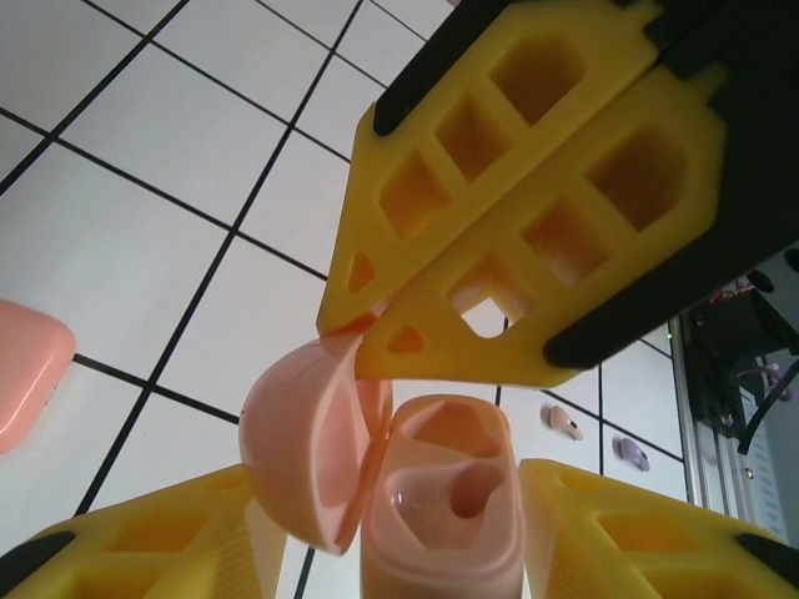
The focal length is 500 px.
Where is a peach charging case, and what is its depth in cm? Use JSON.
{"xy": [443, 499], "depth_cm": 7.2}
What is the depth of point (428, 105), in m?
0.073
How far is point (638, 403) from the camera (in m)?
0.412
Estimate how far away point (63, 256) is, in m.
0.233
